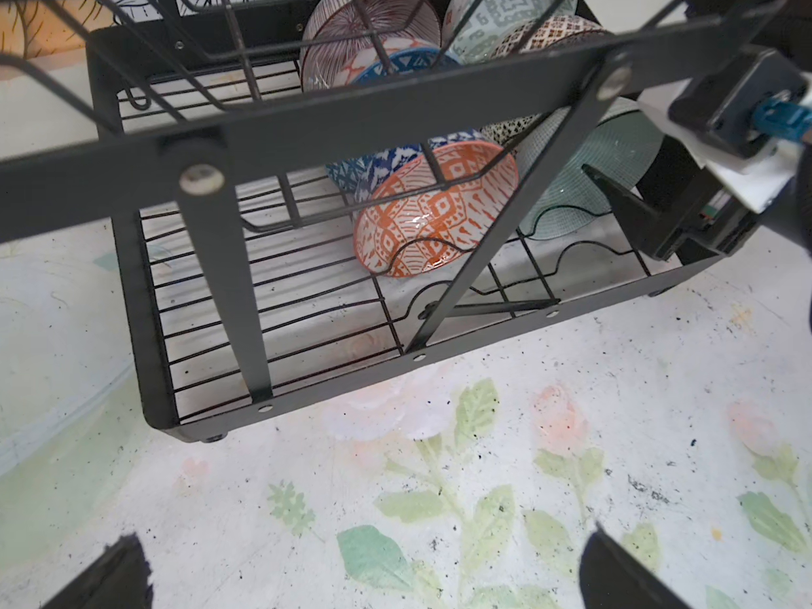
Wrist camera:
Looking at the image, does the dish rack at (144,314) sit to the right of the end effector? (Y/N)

N

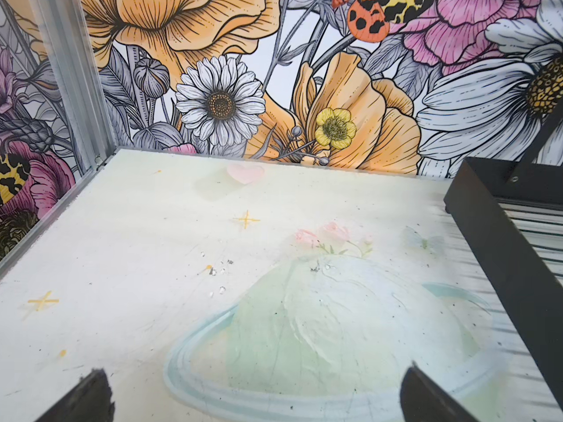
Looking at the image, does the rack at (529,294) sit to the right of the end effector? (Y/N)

Y

